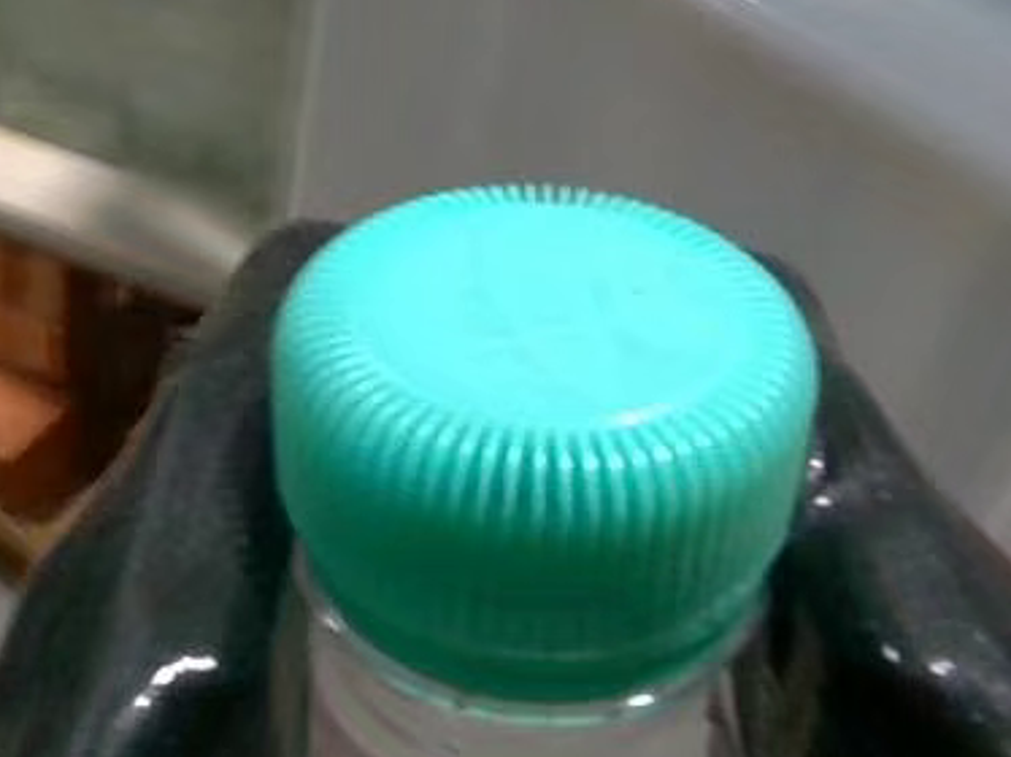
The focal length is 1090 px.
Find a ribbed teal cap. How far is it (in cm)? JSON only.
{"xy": [544, 393], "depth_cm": 5.8}
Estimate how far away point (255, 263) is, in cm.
8.1
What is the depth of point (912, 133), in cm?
27.0
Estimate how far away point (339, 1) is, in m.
0.471
